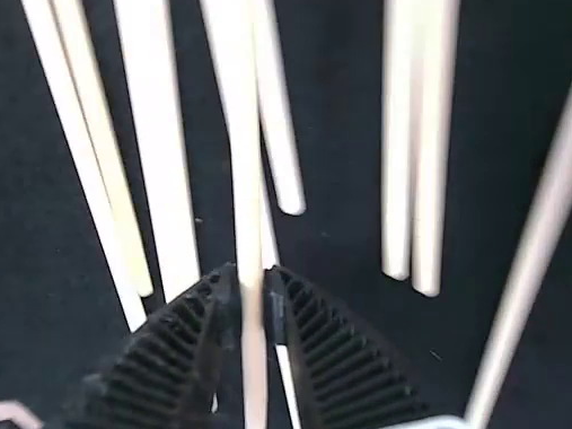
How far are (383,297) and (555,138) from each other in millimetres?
73

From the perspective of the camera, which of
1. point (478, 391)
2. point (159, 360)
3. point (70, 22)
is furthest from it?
point (478, 391)

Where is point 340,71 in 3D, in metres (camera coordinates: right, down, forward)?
(0.015, -0.040, 0.142)

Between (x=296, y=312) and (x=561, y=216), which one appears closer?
(x=296, y=312)

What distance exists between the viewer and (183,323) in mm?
108

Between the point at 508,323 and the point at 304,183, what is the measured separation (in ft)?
0.285

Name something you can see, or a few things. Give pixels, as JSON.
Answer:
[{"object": "single wooden chopstick", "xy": [240, 154]}]

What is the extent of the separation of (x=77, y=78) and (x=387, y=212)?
0.314 ft

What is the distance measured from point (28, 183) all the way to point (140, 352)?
0.076m

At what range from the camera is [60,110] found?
0.142 metres

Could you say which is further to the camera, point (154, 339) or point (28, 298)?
point (28, 298)

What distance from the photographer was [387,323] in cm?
16.9

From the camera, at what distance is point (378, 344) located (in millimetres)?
101

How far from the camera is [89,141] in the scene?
145 mm

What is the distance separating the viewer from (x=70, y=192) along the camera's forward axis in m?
0.149

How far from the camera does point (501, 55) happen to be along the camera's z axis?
0.143m

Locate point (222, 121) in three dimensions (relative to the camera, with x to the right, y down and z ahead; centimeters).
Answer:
(-1.8, -2.7, 14.7)

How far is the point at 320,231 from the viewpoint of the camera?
0.158 m
